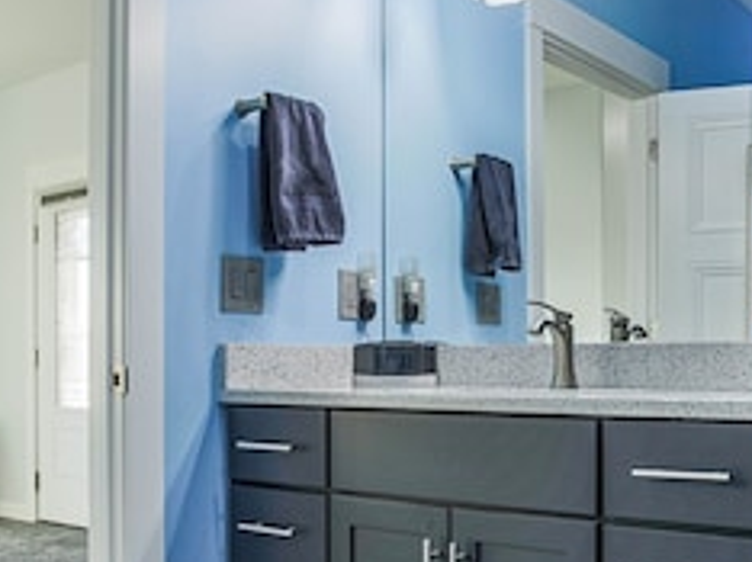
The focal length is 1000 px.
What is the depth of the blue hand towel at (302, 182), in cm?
224.4
